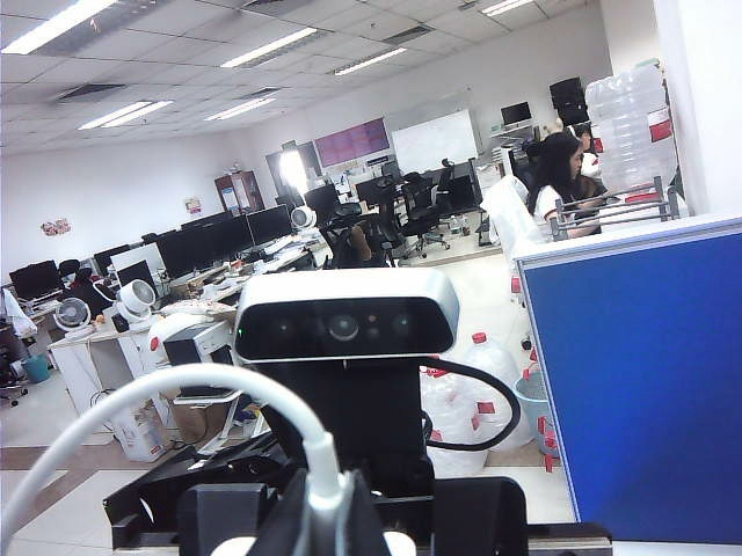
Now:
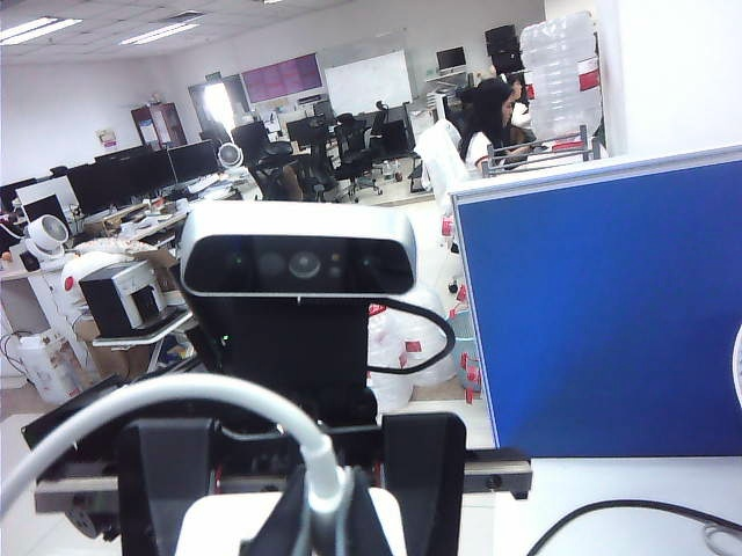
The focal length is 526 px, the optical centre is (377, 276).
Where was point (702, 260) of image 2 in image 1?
out of view
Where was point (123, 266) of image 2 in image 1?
[204, 327]
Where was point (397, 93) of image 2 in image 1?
[462, 150]
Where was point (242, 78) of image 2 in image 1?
[315, 144]
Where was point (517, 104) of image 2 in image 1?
[586, 155]
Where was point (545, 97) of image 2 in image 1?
[615, 150]
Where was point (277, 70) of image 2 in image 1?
[347, 135]
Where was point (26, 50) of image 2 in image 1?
[123, 131]
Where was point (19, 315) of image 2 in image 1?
[108, 374]
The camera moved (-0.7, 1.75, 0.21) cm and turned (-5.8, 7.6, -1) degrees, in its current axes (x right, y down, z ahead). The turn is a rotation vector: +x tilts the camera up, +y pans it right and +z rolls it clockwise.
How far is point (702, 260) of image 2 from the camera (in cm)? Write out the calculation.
In image 1: out of view, so can't triangulate
Depth by eye ≈ 60.8 cm
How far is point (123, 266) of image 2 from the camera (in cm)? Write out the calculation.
In image 1: (204, 327)
Lens distortion: small
Without the rotation = (204, 327) rotated by (5.8, -7.6, 1) degrees = (123, 271)
Parallax in y = 271 − 266 = 5 px, too small to triangulate
Depth by eye ≈ 244.8 cm
